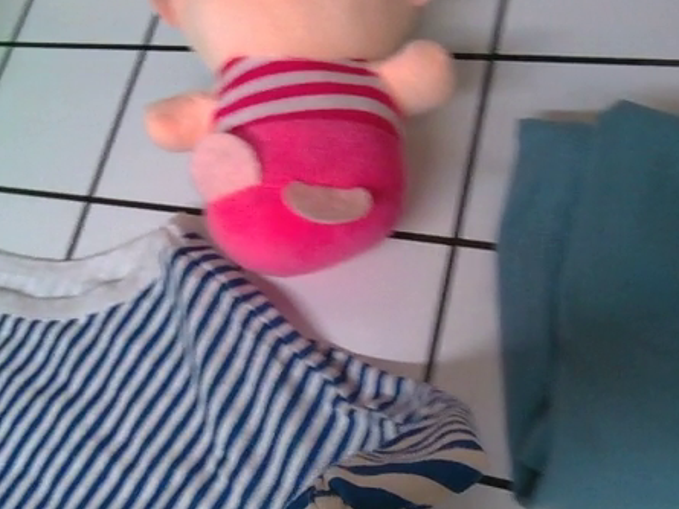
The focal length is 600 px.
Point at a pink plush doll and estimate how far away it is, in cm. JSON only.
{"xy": [299, 131], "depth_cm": 22.3}
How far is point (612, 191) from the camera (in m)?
0.233
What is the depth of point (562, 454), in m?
0.217
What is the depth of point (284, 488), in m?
0.255
